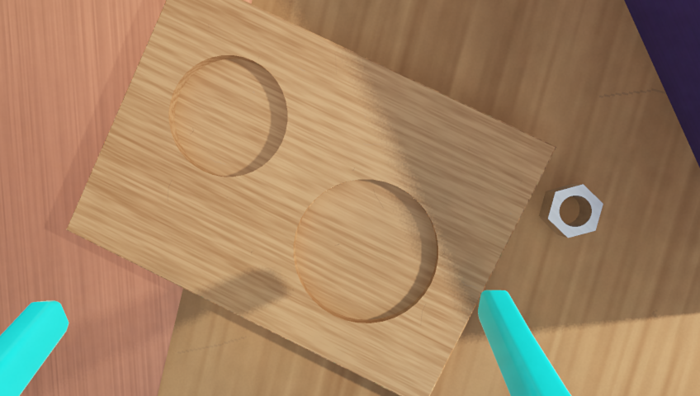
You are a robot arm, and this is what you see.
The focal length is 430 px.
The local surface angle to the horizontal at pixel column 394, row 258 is 0 degrees.
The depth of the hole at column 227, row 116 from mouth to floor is 5mm.
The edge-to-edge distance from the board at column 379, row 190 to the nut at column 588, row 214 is 6mm.
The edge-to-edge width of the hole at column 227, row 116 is 42mm.
